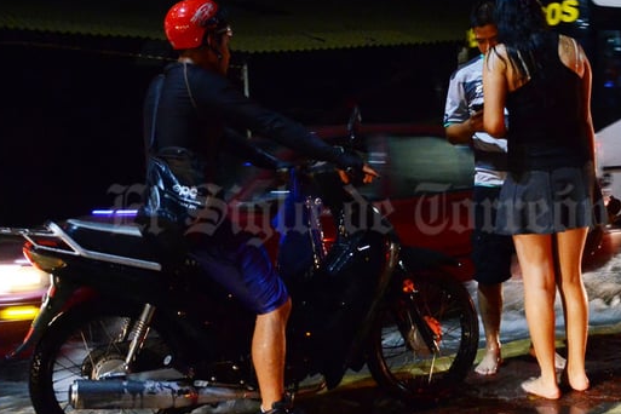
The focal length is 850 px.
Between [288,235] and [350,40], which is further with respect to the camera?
[350,40]

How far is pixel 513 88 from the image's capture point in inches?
148

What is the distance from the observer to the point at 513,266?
6750 millimetres

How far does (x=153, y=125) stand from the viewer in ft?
11.1

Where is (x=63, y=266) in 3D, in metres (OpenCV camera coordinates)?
(-0.97, 0.24, 3.40)

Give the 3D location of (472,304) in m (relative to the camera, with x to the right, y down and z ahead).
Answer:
(0.81, 0.48, 4.18)

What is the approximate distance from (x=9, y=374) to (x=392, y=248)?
292 centimetres

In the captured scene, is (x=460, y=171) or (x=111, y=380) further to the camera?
(x=460, y=171)

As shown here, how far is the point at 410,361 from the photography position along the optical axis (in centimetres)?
419

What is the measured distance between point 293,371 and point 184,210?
90 centimetres

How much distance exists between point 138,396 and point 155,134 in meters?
1.04

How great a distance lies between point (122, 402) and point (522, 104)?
7.00 feet

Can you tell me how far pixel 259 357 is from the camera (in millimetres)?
3478

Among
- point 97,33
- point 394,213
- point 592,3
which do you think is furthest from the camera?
point 97,33

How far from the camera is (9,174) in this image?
550 inches

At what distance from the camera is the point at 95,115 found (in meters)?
14.7

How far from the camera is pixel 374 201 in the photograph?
18.9 feet

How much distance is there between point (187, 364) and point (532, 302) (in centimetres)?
163

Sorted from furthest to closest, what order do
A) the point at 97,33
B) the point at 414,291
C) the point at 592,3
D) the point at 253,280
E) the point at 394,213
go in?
the point at 97,33 → the point at 592,3 → the point at 394,213 → the point at 414,291 → the point at 253,280

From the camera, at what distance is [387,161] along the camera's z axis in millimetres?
5919

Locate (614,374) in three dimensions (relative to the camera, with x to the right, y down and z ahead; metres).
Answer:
(1.58, 0.87, 4.33)

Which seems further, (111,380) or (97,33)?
(97,33)

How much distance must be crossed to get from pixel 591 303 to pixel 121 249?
459 centimetres
